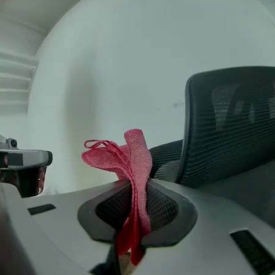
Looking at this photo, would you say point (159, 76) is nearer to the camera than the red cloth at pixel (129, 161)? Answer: nope
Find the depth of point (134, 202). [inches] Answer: 3.7 in
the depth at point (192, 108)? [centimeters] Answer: 7.0 cm
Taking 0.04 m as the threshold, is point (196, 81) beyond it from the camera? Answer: yep
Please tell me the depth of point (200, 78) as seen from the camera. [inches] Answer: 3.2 in
